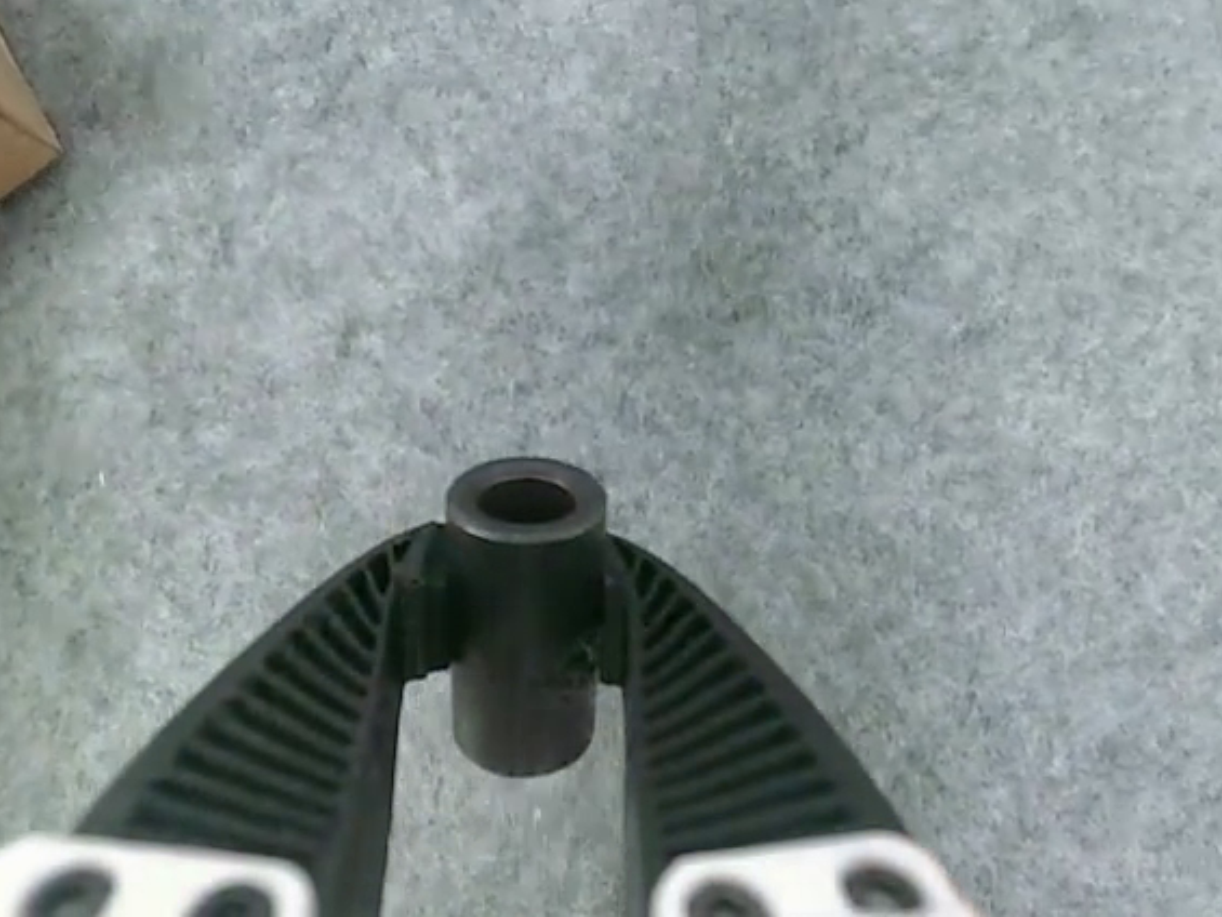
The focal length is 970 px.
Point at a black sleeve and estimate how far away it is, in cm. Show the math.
Location: (526, 636)
Edges: (502, 459), (526, 776)
Apparent span = sqrt((526 - 502)^2 + (776 - 459)^2) = 318 px
True span ≈ 4.3 cm
Depth = focal length * true span / apparent span = 970 * 4.3 / 318 = 13.1 cm
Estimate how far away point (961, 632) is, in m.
0.25
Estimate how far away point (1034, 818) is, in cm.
23.6
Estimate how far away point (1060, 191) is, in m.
0.26
